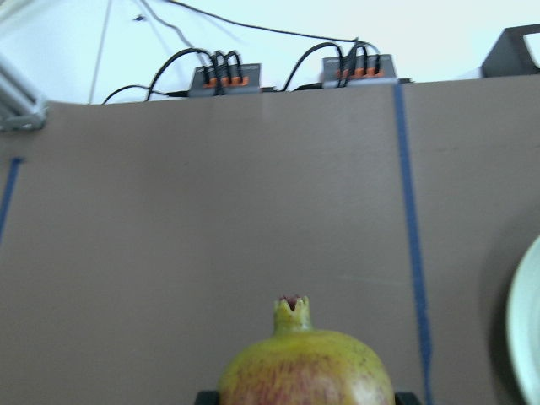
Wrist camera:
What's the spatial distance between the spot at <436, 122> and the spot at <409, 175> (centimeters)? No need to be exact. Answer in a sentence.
The distance of the spot at <436, 122> from the spot at <409, 175> is about 7 cm.
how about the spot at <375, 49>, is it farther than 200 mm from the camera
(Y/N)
Y
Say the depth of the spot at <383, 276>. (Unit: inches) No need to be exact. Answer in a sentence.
The z-distance from the camera to the spot at <383, 276> is 13 in.
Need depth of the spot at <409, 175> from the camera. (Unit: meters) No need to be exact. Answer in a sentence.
From the viewpoint of this photo, the spot at <409, 175> is 0.37 m away.
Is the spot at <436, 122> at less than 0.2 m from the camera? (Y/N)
N
